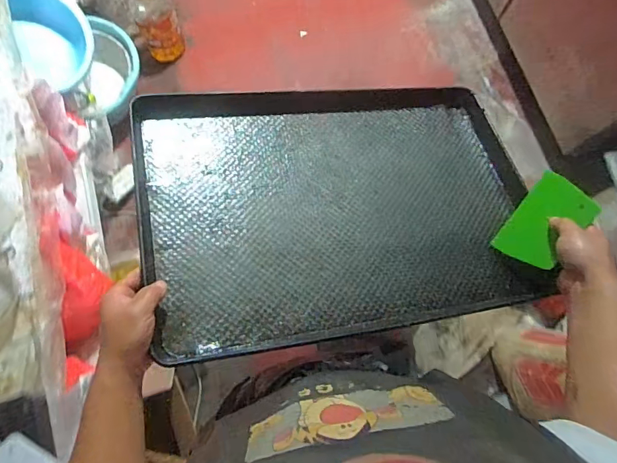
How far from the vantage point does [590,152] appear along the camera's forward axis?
5.184 feet

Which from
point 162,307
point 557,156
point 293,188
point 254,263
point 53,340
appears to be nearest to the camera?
point 162,307

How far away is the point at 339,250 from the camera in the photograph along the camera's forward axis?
2.071ft

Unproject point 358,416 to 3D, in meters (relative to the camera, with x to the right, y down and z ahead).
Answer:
(0.040, 0.152, 0.363)

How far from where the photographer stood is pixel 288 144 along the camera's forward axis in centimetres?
70.2

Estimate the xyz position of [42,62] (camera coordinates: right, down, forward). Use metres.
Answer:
(-0.807, -0.513, 1.291)

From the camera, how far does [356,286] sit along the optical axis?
1.997ft

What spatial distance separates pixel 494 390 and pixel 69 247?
1.384 meters

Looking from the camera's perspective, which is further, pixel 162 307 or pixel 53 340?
pixel 53 340

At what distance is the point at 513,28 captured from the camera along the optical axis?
1669 mm

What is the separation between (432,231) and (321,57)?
135.7 centimetres

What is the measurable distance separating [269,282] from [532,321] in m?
1.256

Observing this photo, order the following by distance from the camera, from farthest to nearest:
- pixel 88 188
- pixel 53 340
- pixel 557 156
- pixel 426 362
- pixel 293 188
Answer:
pixel 557 156 → pixel 426 362 → pixel 88 188 → pixel 53 340 → pixel 293 188

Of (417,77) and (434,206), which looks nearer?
(434,206)

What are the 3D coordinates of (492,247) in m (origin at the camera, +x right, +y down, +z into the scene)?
(0.277, 0.024, 0.681)

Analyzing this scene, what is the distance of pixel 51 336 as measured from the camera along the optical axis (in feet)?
2.767

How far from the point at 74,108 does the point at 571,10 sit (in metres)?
1.607

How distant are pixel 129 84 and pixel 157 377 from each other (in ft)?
3.514

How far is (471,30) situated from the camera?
1.855m

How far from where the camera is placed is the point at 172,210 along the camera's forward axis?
596mm

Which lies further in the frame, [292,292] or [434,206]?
[434,206]

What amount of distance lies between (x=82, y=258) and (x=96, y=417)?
0.727 meters

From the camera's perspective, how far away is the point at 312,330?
1.848 ft
